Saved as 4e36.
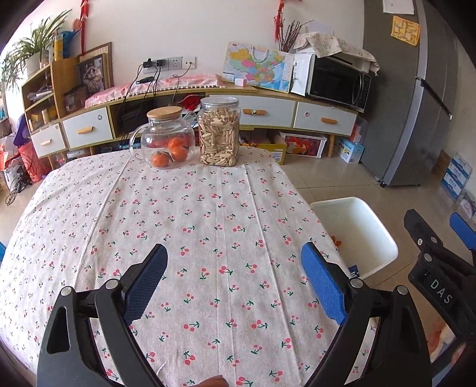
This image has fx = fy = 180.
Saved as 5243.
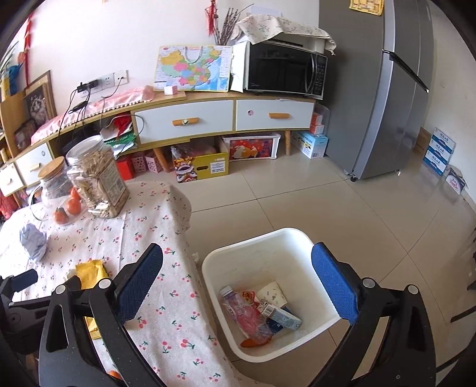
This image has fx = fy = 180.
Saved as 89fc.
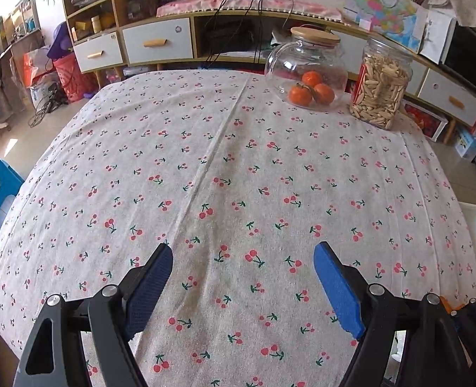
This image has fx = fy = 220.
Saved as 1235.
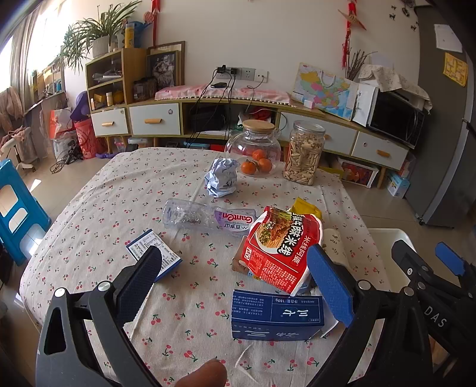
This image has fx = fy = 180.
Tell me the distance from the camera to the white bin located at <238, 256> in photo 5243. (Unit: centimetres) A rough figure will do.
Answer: 36
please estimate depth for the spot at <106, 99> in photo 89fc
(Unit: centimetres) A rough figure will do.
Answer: 39
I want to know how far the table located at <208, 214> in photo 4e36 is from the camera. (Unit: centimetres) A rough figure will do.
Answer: 31
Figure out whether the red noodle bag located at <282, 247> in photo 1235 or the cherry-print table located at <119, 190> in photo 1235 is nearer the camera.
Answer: red noodle bag
